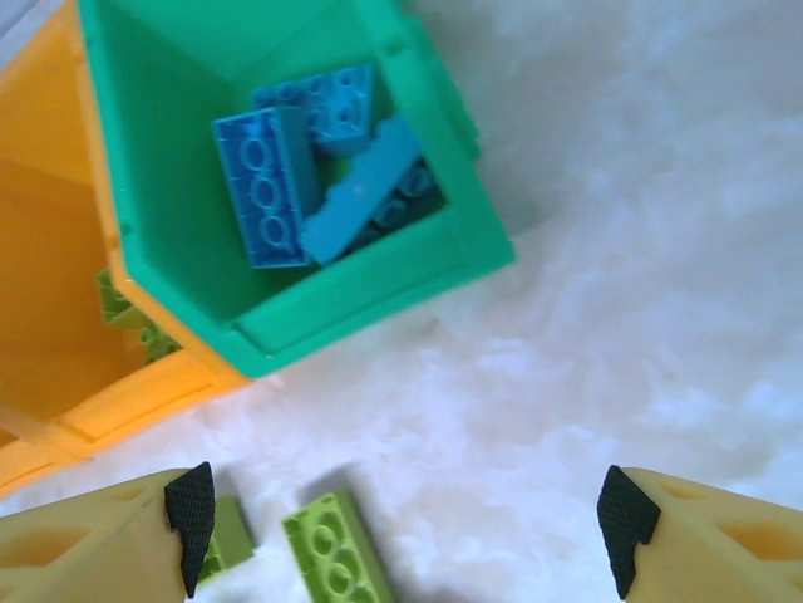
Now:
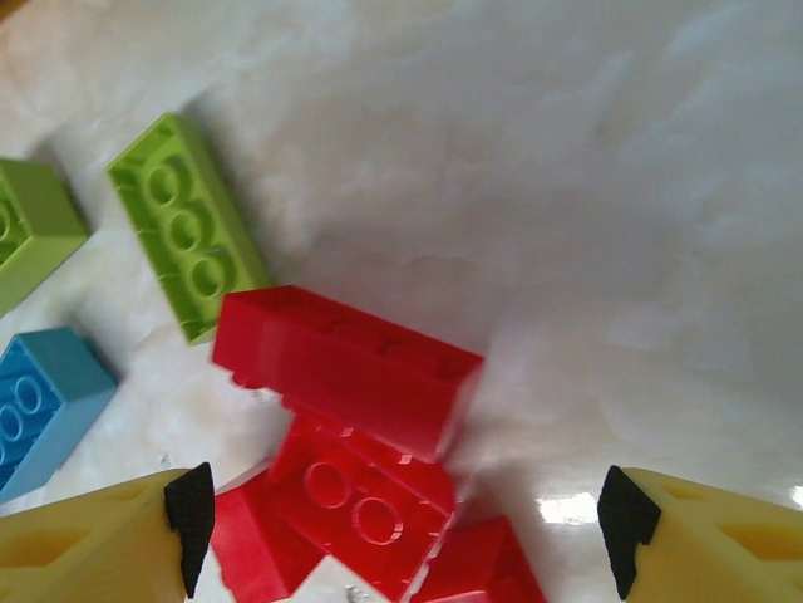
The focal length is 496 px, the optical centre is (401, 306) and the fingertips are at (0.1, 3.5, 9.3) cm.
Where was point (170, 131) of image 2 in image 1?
[329, 499]
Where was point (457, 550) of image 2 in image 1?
out of view
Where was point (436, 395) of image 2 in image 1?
out of view
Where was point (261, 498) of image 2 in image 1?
out of view
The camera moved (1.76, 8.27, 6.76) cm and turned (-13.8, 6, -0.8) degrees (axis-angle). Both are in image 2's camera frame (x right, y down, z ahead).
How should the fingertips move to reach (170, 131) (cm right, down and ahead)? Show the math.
Same point in image 1: (329, 499)
Lens distortion: small
Corrected for the turn = (329, 499) rotated by (13.8, -6, 0.8) degrees = (279, 372)
Parallax in y = 372 - 131 = 241 px
Pixels from centre = 372 - 306 = 66 px
Depth = (focal length * move down - pixels from centre * move ahead) / parallax = (496 * 8.27 - 66 * 6.76) / 241 = (4101.92 - 446.16) / 241 = 3655.76 / 241 = 15.2 cm
Right of the camera = (x - centre x) * depth / focal length = (170 - 401) * 15.2 / 496 = -7.1 cm
Down from the camera = (y - centre y) * depth / focal length = (131 - 306) * 15.2 / 496 = -5.4 cm
From the fingertips = (right, down, depth) - fingertips = (-7.1, -5.4, 15.2) - (0.1, 3.5, 9.3) = (-7.2, -8.9, 5.9) cm
Is that point where the fingertips would close? no
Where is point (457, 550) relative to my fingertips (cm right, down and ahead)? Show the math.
Same point in image 1: out of view, so can't triangulate
Depth by eye ≈ 12.9 cm
Right of the camera = (x - centre x) * depth / focal length = (457 - 401) * 12.9 / 496 = 1.5 cm
Down from the camera = (y - centre y) * depth / focal length = (550 - 306) * 12.9 / 496 = 6.3 cm
From the fingertips = (right, down, depth) - fingertips = (1.5, 6.3, 12.9) - (0.1, 3.5, 9.3) = (1.4, 2.8, 3.6) cm
Is that point where the fingertips would close? no
